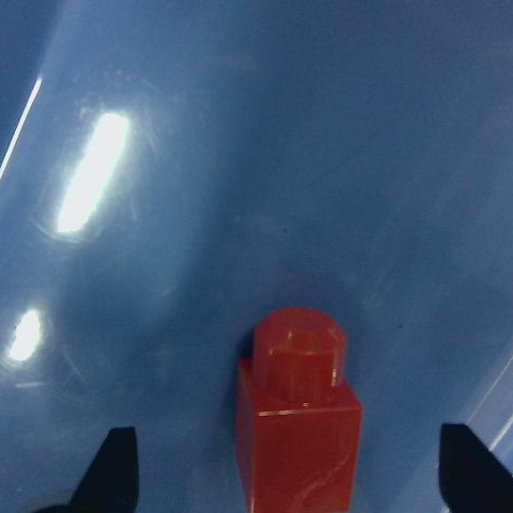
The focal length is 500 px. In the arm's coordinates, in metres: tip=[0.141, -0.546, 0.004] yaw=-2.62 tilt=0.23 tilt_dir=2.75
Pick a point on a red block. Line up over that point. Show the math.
Red block: pixel (298, 426)
Going straight down, the gripper lands at: (285, 436)
Gap right in the picture ≈ 0.001 m
Gap up in the picture ≈ 0.013 m
Picture right, in the arm's axes = (cos(yaw), sin(yaw)) = (cos(-2.62), sin(-2.62)) = (-0.867, -0.498)
Picture up, in the arm's axes = (-sin(yaw), cos(yaw)) = (0.498, -0.867)
Move = gap right × picture right + gap up × picture up = 0.001 × (-0.867, -0.498) + 0.013 × (0.498, -0.867) = (0.006, -0.012) m
Target = tip + move = (0.141, -0.546) + (0.006, -0.012) = (0.147, -0.558) m
Distance to move = √(0.006² + (-0.012)²) = 0.013 m
Lined up before the move (within 0.02 m)? 0.013 < 0.02, so yes
